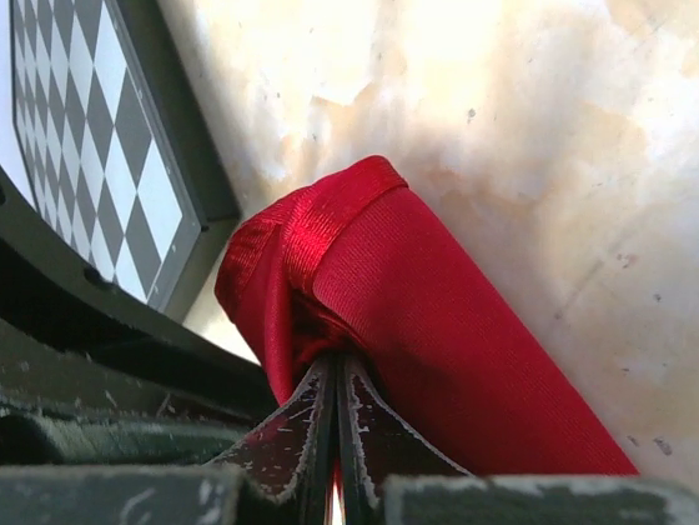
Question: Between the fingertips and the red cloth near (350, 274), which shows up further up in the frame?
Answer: The red cloth near (350, 274) is further up in the frame.

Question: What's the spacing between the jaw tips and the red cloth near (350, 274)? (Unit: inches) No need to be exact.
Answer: Close to 2 inches.

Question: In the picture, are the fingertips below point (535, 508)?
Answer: No.

